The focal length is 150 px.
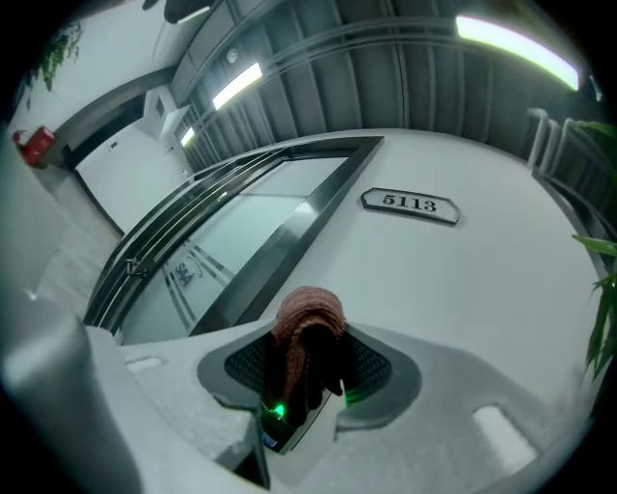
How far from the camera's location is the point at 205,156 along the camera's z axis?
10.314ft

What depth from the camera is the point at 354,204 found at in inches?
15.88

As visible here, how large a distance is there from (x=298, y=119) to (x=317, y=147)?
112.3 cm

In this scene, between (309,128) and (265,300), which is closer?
(265,300)

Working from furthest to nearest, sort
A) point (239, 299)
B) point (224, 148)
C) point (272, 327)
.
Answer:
1. point (224, 148)
2. point (239, 299)
3. point (272, 327)

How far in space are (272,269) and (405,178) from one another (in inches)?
20.97

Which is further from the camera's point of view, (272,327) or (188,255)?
(188,255)

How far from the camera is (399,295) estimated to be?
207mm

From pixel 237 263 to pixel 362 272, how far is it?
1.221 feet

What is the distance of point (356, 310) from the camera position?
0.21 m

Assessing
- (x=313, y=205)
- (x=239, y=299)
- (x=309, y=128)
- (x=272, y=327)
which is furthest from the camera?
(x=309, y=128)

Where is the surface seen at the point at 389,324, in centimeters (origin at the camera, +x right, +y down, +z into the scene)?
(11.7, 11.4, 18.3)

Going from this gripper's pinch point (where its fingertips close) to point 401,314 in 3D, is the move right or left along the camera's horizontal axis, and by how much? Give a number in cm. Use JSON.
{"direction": "right", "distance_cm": 14.5}

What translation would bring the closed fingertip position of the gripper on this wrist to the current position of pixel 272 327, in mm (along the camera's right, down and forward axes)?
(-18, 2, -16)

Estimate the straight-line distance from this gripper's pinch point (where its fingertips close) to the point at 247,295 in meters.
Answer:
0.17

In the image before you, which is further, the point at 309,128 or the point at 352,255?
the point at 309,128

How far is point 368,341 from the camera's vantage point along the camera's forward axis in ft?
0.23

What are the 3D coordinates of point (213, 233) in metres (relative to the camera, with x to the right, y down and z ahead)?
(-0.455, -0.060, 0.617)

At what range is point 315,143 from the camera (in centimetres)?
110.8

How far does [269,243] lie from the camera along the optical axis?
31.5cm

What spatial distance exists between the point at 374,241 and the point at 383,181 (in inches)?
11.66

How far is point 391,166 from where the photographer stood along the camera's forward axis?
53.3cm

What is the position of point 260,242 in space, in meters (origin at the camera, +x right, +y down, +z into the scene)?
(-0.164, -0.014, 0.474)

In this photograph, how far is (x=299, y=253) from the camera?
30.3 centimetres

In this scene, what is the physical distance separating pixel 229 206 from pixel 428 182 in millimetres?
964

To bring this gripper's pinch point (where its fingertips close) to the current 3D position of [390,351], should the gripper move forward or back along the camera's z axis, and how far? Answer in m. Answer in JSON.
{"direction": "back", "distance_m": 0.050}

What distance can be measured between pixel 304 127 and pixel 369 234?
2.23 metres
